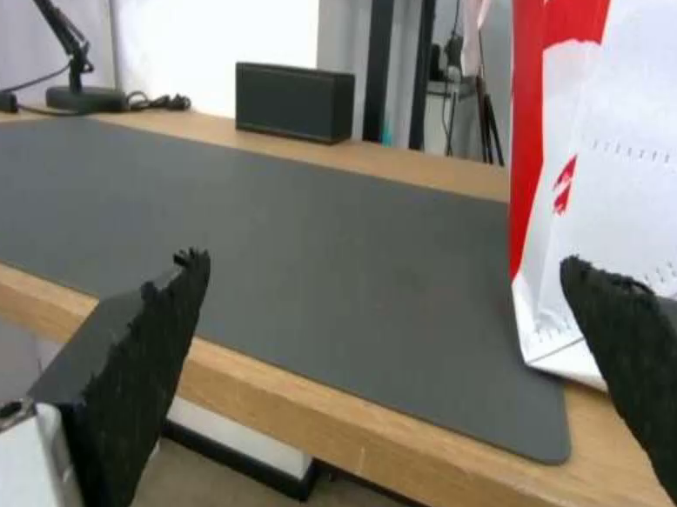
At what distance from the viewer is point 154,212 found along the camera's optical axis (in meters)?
0.442

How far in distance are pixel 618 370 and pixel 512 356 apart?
7.21 inches

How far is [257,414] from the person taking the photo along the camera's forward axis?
257 millimetres

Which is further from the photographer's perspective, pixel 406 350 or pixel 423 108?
pixel 423 108

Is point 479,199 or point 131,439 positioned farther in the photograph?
point 479,199

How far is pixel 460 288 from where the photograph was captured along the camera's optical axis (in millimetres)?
349

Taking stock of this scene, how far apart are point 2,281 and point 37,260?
26 millimetres

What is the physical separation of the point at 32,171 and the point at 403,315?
479 millimetres

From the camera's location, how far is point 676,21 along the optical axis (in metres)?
0.187

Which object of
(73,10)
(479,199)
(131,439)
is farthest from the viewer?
(73,10)

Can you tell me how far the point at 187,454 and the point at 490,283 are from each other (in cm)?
123.7

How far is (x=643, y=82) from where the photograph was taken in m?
0.197

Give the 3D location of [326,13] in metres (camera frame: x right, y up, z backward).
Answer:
(-0.023, 0.374, -0.890)

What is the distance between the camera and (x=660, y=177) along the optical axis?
0.655 feet

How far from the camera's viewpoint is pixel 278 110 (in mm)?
801

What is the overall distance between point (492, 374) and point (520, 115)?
119mm

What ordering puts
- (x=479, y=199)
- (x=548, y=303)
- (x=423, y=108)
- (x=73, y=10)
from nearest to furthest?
(x=548, y=303) < (x=479, y=199) < (x=73, y=10) < (x=423, y=108)

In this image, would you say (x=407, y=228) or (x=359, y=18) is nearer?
(x=407, y=228)

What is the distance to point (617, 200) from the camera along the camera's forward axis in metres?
0.211

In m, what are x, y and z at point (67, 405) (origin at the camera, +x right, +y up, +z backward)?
(-0.046, -0.019, -0.072)

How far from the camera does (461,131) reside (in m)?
2.640

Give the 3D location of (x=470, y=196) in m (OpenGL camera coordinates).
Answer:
(0.180, 0.059, -0.574)

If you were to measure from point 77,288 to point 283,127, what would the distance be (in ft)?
1.756
